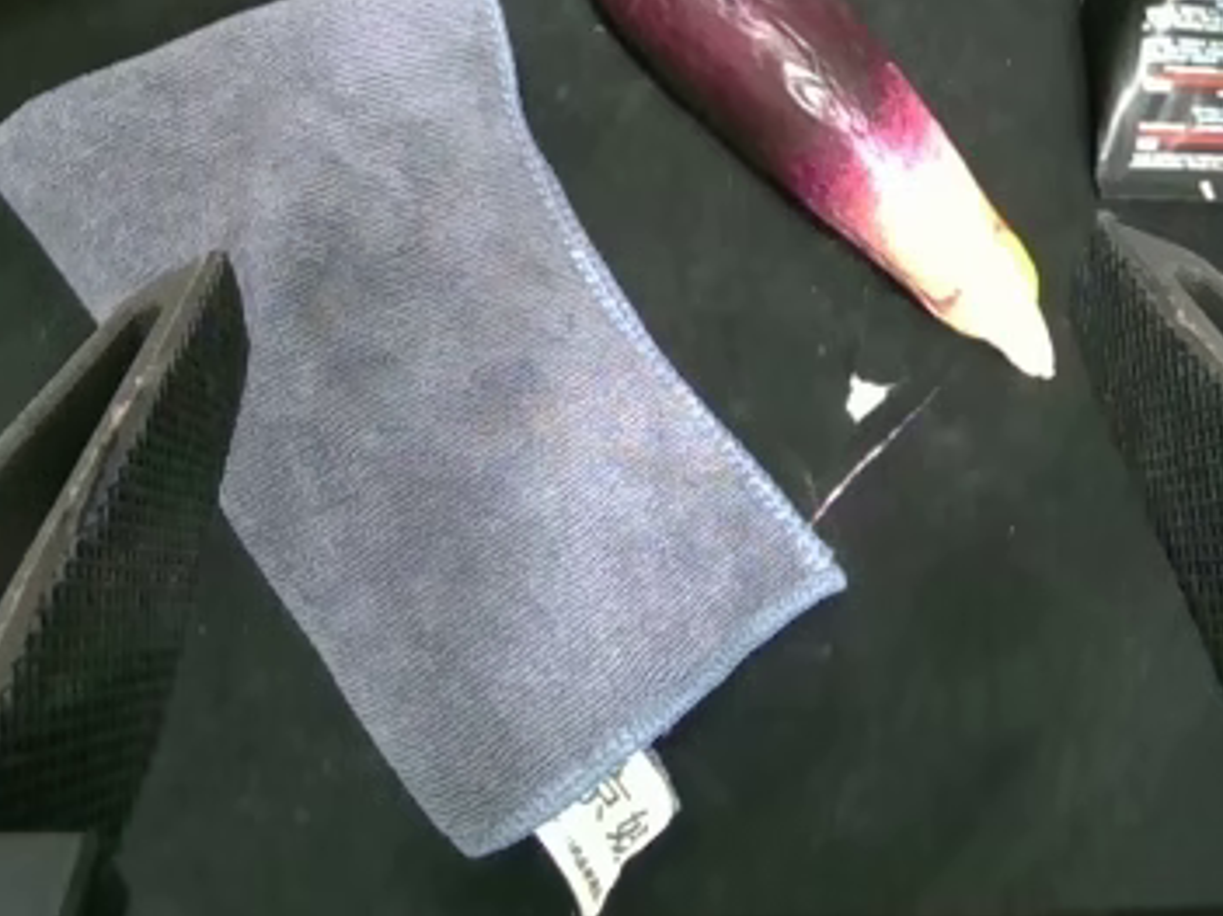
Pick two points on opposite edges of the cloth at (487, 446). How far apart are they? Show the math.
Real span ≈ 16.8 cm
Edges: (202, 28), (675, 721)
Apparent span = √((675 - 202)² + (721 - 28)²) = 839 px
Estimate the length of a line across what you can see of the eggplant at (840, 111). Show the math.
Real span ≈ 4.1 cm
Edges: (774, 178), (893, 59)
Apparent span = √((893 - 774)² + (178 - 59)²) = 168 px
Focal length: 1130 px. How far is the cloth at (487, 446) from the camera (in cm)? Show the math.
Distance = focal length × real span / apparent span = 1130 × 16.8 / 839 = 22.6 cm
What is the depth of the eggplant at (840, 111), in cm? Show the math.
Distance = focal length × real span / apparent span = 1130 × 4.1 / 168 = 27.6 cm
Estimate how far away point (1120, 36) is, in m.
0.33
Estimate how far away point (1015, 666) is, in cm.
27.5
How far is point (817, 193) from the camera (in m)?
0.28
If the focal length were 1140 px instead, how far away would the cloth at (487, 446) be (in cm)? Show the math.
Distance = focal length × real span / apparent span = 1140 × 16.8 / 839 = 22.8 cm
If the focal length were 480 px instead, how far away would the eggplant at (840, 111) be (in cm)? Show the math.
Distance = focal length × real span / apparent span = 480 × 4.1 / 168 = 11.7 cm
